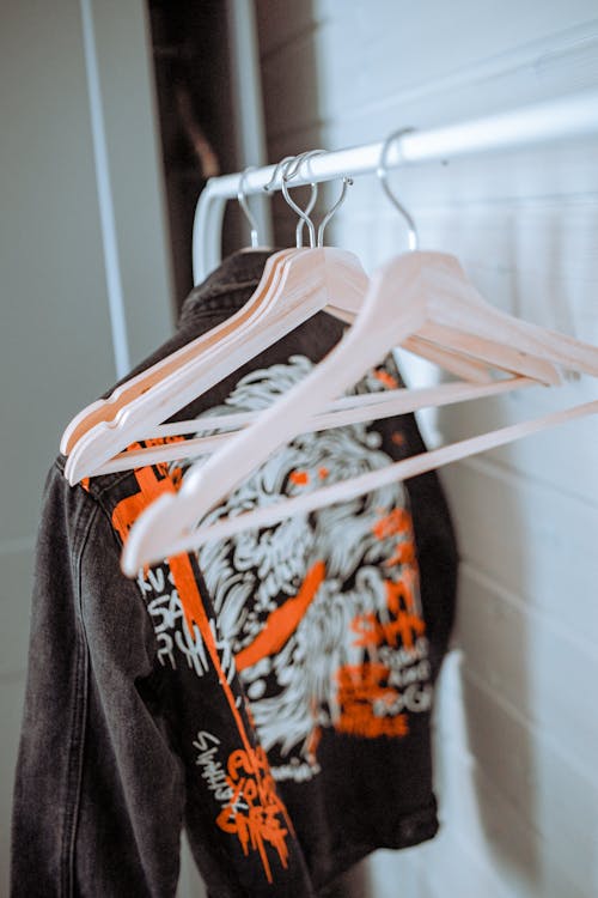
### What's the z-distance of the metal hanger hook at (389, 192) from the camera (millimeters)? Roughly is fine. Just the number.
905

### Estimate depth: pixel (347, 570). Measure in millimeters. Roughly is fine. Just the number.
1298

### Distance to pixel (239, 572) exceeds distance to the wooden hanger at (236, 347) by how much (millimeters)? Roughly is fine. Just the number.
236

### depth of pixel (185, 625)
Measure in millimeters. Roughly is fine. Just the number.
1096

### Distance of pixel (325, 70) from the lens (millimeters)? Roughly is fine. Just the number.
1402

